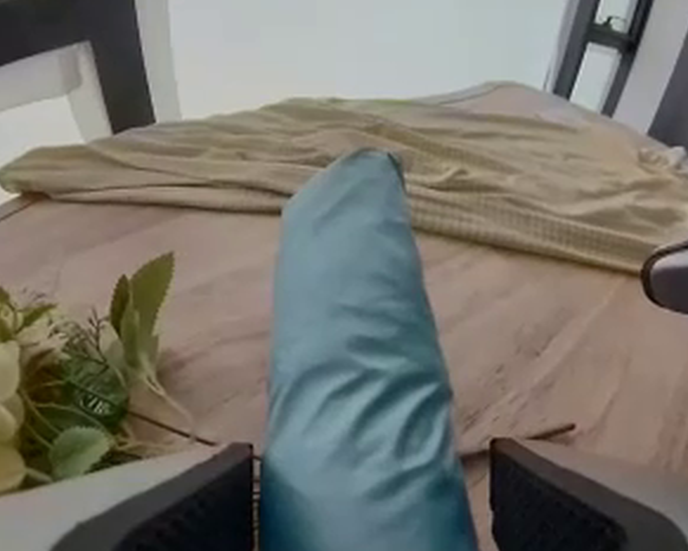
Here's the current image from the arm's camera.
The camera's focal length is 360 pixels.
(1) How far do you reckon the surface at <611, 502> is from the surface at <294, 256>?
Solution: The distance is about 0.121 metres.
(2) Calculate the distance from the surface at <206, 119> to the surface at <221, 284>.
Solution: Just about 0.248 metres.
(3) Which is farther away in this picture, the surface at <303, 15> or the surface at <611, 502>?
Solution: It's the surface at <303, 15>.
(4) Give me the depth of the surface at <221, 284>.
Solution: The camera is 0.209 metres from the surface at <221, 284>.
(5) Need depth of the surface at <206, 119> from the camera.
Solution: I'd estimate 0.364 metres.
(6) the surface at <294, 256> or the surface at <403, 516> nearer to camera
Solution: I'd say the surface at <403, 516>.
